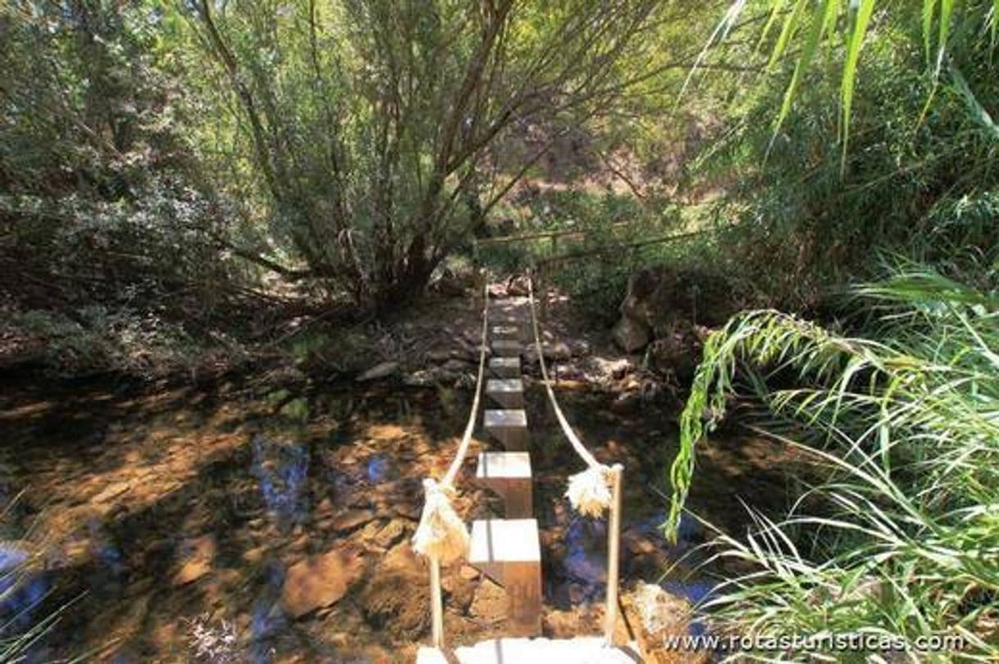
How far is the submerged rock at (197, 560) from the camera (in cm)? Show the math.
Endpoints: (193, 538), (193, 582)
Actual span ≈ 22.1 cm
Span in the image = 582 - 538 = 44 px
Focal length ≈ 630 px
Distance = focal length × actual span / span in the image = 630 × 22.1 / 44 = 316.4 cm
